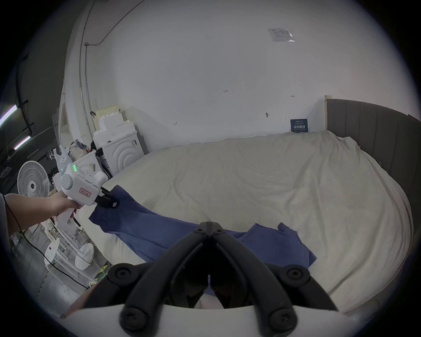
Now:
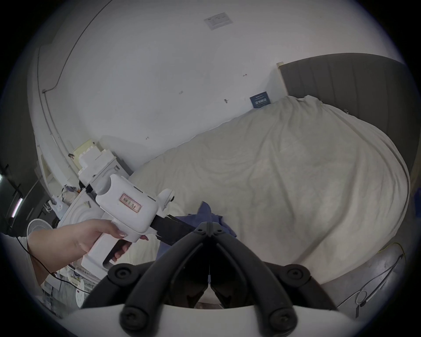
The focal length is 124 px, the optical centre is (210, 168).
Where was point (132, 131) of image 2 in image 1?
[163, 113]
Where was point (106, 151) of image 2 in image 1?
[129, 122]
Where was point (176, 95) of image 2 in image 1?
[220, 92]
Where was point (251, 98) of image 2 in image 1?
[291, 120]
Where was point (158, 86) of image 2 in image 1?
[205, 77]
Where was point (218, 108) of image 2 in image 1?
[257, 119]
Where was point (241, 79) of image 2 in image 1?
[288, 98]
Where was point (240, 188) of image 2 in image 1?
[277, 210]
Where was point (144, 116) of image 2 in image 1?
[180, 101]
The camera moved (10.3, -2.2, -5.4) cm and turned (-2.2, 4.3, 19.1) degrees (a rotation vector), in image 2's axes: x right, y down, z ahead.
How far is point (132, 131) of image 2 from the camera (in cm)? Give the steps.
In image 1: (163, 113)
Lens distortion: too large to triangulate
Depth ≈ 129.8 cm
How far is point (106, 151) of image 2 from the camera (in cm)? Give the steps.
In image 1: (129, 122)
Lens distortion: too large to triangulate
Depth ≈ 131.1 cm
